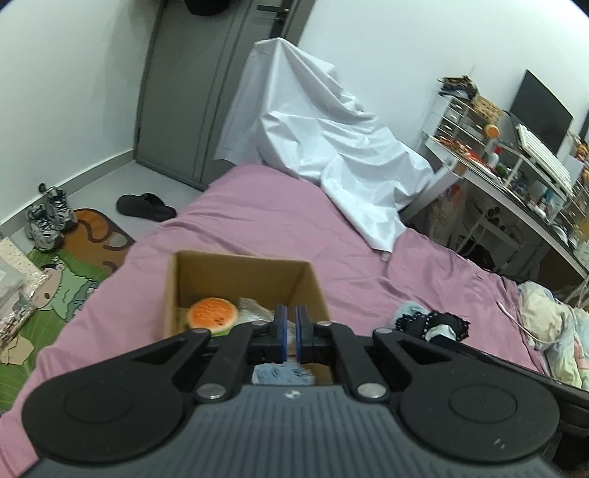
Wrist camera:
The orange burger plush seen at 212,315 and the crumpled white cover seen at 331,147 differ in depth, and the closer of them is the orange burger plush.
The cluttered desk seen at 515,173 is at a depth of 71.7 centimetres.
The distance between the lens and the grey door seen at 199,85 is 108.1 centimetres.
